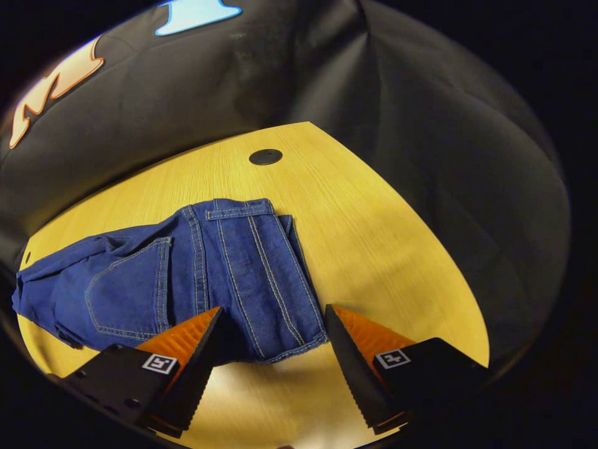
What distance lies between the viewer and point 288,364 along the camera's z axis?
0.385ft

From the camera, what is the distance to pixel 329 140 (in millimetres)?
359

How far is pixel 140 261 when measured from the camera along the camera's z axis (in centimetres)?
15.3

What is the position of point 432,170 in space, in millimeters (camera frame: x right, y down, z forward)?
(397, -178, 469)

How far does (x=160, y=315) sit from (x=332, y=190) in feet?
0.797

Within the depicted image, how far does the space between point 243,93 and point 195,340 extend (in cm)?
47.1

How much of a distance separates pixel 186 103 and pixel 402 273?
18.78 inches

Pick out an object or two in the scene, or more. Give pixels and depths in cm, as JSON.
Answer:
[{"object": "waist", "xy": [261, 274], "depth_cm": 14.9}]

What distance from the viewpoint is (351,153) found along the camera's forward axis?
320mm

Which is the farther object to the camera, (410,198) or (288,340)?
(410,198)

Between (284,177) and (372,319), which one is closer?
(372,319)

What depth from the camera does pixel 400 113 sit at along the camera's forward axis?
0.438 m

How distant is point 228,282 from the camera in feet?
0.460

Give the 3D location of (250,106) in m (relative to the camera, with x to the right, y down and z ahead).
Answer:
(-0.098, -0.300, 0.365)

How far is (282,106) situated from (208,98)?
0.580 feet

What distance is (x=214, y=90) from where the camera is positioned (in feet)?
0.961

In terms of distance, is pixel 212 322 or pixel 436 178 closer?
pixel 212 322

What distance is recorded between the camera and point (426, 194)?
1.731ft
